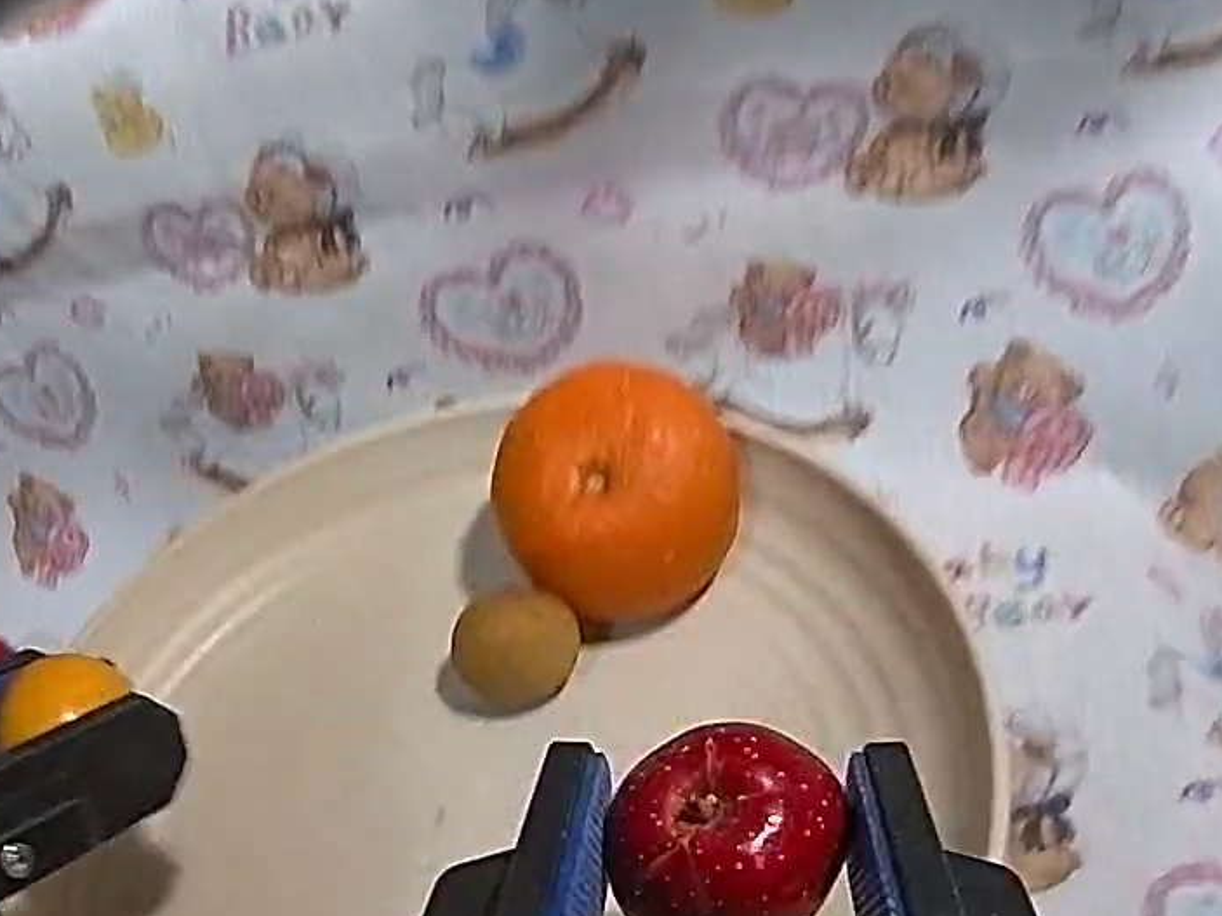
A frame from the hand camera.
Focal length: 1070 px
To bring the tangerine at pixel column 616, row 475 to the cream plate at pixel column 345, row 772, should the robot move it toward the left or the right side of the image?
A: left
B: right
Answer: A
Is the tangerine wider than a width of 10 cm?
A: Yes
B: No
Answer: B
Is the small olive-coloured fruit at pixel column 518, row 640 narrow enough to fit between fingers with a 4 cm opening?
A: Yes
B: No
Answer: A
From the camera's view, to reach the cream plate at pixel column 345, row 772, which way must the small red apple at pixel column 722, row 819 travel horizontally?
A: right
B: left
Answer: B
